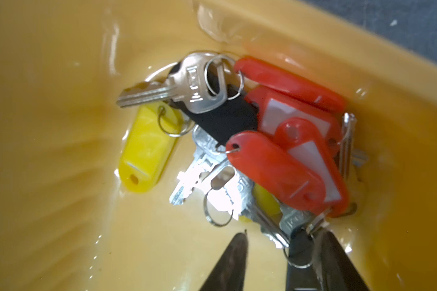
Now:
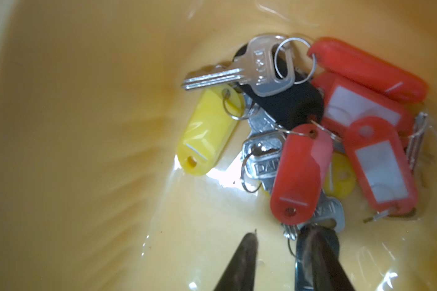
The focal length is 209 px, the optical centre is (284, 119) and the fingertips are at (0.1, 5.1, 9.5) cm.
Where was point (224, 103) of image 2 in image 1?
[160, 121]
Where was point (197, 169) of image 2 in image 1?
[140, 186]
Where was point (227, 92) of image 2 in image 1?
[163, 109]
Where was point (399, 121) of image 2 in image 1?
[330, 128]
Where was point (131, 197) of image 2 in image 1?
[71, 221]
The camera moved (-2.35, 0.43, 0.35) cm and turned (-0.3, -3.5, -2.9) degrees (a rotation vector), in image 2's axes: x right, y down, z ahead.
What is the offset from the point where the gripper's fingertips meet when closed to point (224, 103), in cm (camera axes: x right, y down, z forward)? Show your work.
Same point in image 1: (160, 121)
Lens distortion: small
Without the rotation = (160, 121) rotated by (0.3, 3.5, 2.9) degrees = (177, 114)
Disparity in x = 177 - 224 = -47 px
Pixels from centre = 177 - 284 = -107 px
Depth = (focal length * move right - pixels from centre * move ahead) / disparity = (209 * (-2.35) - (-107) * 0.35) / (-47) = (-491.15 - (-37.45)) / (-47) = -453.7 / (-47) = 9.7 cm
Right of the camera = (x - centre x) * depth / focal length = (224 - 284) * 9.7 / 209 = -2.8 cm
Down from the camera = (y - centre y) * depth / focal length = (103 - 119) * 9.7 / 209 = -0.7 cm
Offset = (right, down, depth) - fingertips = (-2.8, -0.7, 9.7) - (0.1, 5.1, 9.5) = (-2.9, -5.8, 0.2) cm
Between the fingers? no
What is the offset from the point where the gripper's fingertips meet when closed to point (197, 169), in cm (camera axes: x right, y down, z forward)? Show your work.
Same point in image 1: (140, 186)
Lens distortion: small
Without the rotation = (140, 186) rotated by (0.3, 3.5, 2.9) degrees = (155, 175)
Disparity in x = 155 - 197 = -42 px
Pixels from centre = 155 - 284 = -129 px
Depth = (focal length * move right - pixels from centre * move ahead) / disparity = (209 * (-2.35) - (-129) * 0.35) / (-42) = (-491.15 - (-45.15)) / (-42) = -446 / (-42) = 10.6 cm
Right of the camera = (x - centre x) * depth / focal length = (197 - 284) * 10.6 / 209 = -4.4 cm
Down from the camera = (y - centre y) * depth / focal length = (169 - 119) * 10.6 / 209 = 2.5 cm
Offset = (right, down, depth) - fingertips = (-4.4, 2.5, 10.6) - (0.1, 5.1, 9.5) = (-4.5, -2.6, 1.1) cm
Between the fingers? no
